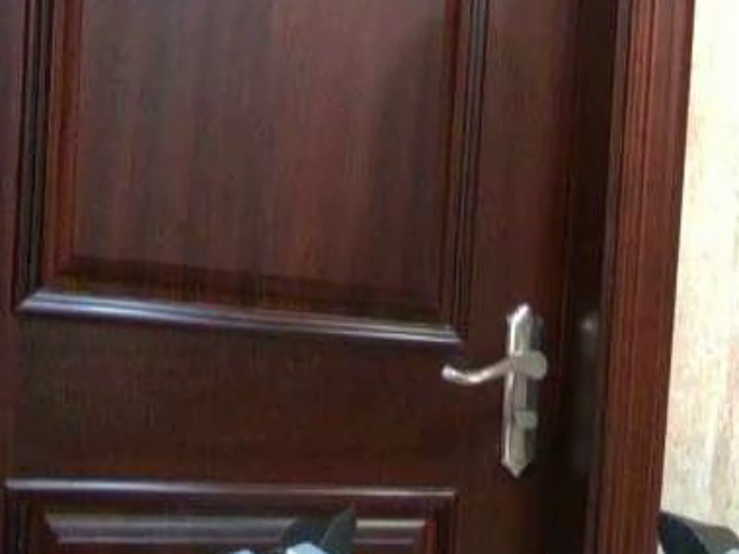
Input: What's the camera's distance to the door handle located at x=507, y=379 in cm?
Output: Maybe 69 cm.
Input: How much distance separates the camera from pixel x=605, y=186 in cm?
Output: It's roughly 64 cm from the lens.
Input: distance from camera to pixel x=638, y=24 in cm?
Output: It's roughly 61 cm from the lens.
Input: Distance of pixel x=488, y=447 from the lens in cm?
Output: Approximately 70 cm.
Input: Does the gap between the lens and pixel x=468, y=277 exceed 30 cm? (yes/no)
Output: Yes
Input: Report the depth value at pixel x=476, y=250. [cm]
Output: 70 cm or so.
